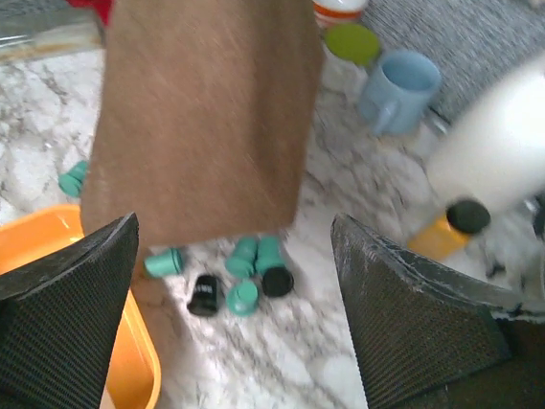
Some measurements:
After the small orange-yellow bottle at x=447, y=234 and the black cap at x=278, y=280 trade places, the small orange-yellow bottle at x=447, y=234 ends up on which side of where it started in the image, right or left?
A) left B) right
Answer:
A) left
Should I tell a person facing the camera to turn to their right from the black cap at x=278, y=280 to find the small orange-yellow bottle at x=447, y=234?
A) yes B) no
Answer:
B) no
